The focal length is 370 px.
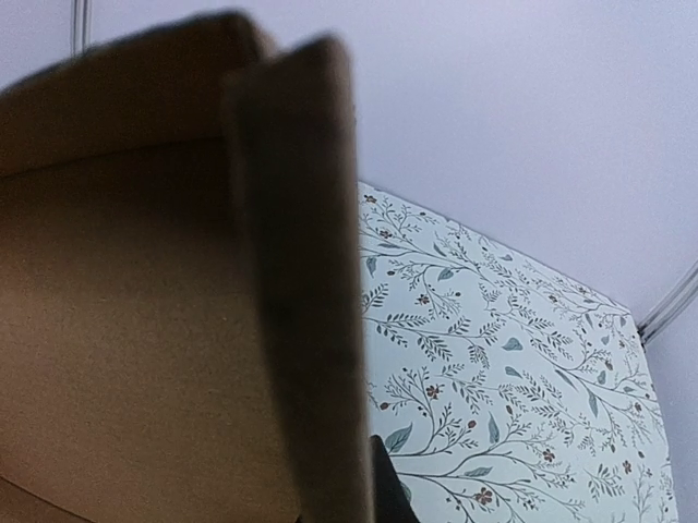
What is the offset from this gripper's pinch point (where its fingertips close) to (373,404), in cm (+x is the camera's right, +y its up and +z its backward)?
(1.8, -6.7, -19.7)

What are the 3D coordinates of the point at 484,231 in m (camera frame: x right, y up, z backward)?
(0.203, 0.042, -0.539)

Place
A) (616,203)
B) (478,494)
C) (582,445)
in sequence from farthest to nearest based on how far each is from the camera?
(616,203)
(582,445)
(478,494)

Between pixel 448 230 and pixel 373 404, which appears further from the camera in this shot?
pixel 448 230

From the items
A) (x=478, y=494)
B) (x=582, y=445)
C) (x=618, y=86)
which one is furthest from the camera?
(x=618, y=86)

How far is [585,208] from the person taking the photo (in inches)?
18.23

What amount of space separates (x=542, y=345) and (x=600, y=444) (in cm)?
14.0

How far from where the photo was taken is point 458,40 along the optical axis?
393mm

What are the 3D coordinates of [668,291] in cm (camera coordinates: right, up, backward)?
(55.2, -5.6, -48.2)

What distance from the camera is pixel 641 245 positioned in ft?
1.504

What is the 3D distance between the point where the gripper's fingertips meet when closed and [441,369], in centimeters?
26.3

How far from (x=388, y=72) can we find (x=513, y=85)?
0.532ft

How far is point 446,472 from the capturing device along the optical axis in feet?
0.851

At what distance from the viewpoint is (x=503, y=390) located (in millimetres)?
335

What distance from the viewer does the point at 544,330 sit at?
1.374 ft

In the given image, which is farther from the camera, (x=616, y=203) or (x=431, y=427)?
(x=616, y=203)

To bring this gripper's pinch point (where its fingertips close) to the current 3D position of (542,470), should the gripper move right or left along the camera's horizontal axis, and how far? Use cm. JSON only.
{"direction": "right", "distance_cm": 17.7}

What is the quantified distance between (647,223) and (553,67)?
27.9cm

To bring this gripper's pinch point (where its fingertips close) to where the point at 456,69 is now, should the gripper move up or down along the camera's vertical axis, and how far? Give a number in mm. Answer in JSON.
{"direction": "up", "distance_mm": 293}

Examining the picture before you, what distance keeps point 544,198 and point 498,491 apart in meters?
0.391

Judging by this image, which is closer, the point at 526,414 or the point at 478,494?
the point at 478,494

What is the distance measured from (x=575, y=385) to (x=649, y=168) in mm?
317

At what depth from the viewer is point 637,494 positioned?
0.266m

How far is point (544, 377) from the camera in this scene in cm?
36.2

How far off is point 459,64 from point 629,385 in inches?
19.04

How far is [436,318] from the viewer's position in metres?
0.384

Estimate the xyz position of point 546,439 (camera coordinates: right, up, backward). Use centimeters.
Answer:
(19.3, -17.8, -30.2)
